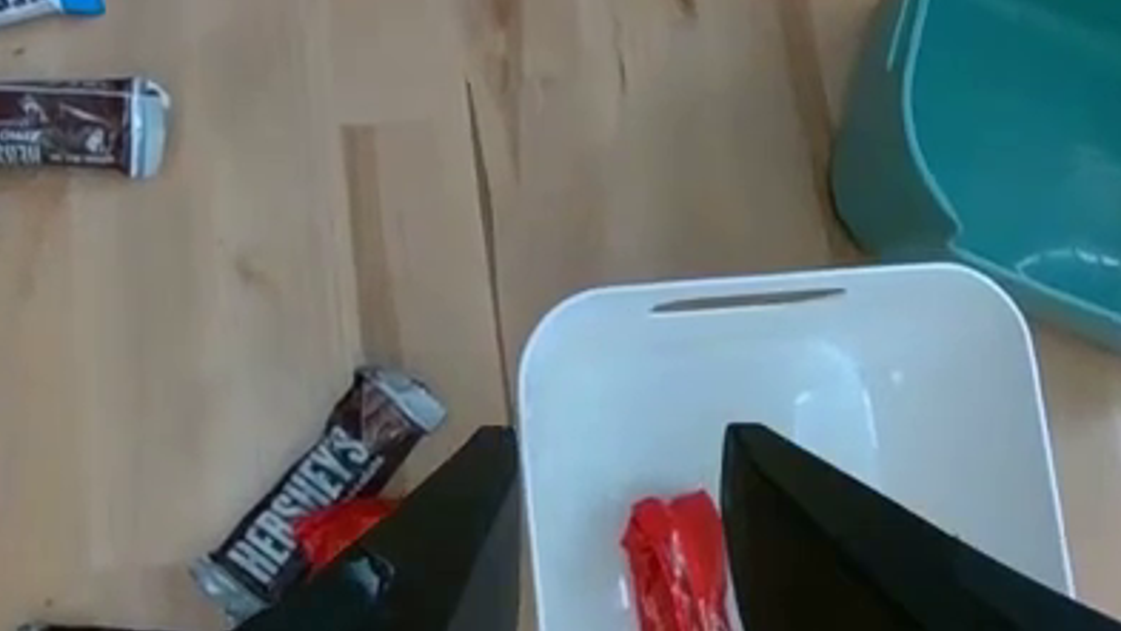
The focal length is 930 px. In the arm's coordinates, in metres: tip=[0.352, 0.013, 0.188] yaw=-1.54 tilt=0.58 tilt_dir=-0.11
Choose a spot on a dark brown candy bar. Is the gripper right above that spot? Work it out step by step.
Dark brown candy bar: pixel (386, 412)
Where the gripper would land: (533, 502)
Error right in the picture ≈ -0.046 m
Error up in the picture ≈ 0.026 m
Picture right, in the arm's axes = (cos(yaw), sin(yaw)) = (cos(-1.54), sin(-1.54)) = (0.031, -1.000)
Picture up, in the arm's axes = (-sin(yaw), cos(yaw)) = (1.000, 0.031)
Move = error right · picture right + error up · picture up = -0.046 · (0.031, -1.000) + 0.026 · (1.000, 0.031) = (0.025, 0.047) m
Target = tip + move = (0.352, 0.013) + (0.025, 0.047) = (0.377, 0.060) m
Distance to move = √(0.025² + 0.047²) = 0.053 m
Lined up (within 0.02 m)? 0.053 ≥ 0.02, so no
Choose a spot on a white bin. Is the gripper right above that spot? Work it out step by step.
White bin: pixel (877, 361)
Where the gripper would land: (533, 502)
Error right in the picture ≈ 0.114 m
Error up in the picture ≈ 0.045 m
Picture right, in the arm's axes = (cos(yaw), sin(yaw)) = (cos(-1.54), sin(-1.54)) = (0.031, -1.000)
Picture up, in the arm's axes = (-sin(yaw), cos(yaw)) = (1.000, 0.031)
Move = error right · picture right + error up · picture up = 0.114 · (0.031, -1.000) + 0.045 · (1.000, 0.031) = (0.049, -0.113) m
Target = tip + move = (0.352, 0.013) + (0.049, -0.113) = (0.401, -0.100) m
Distance to move = √(0.049² + (-0.113)²) = 0.123 m
Lined up (within 0.02 m)? 0.123 ≥ 0.02, so no
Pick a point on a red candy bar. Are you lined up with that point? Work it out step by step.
Red candy bar: pixel (671, 541)
Where the gripper would land: (533, 502)
Error right in the picture ≈ 0.041 m
Error up in the picture ≈ -0.012 m
Picture right, in the arm's axes = (cos(yaw), sin(yaw)) = (cos(-1.54), sin(-1.54)) = (0.031, -1.000)
Picture up, in the arm's axes = (-sin(yaw), cos(yaw)) = (1.000, 0.031)
Move = error right · picture right + error up · picture up = 0.041 · (0.031, -1.000) + (-0.012) · (1.000, 0.031) = (-0.011, -0.041) m
Target = tip + move = (0.352, 0.013) + (-0.011, -0.041) = (0.341, -0.028) m
Distance to move = √((-0.011)² + (-0.041)²) = 0.042 m
Lined up (within 0.02 m)? 0.042 ≥ 0.02, so no
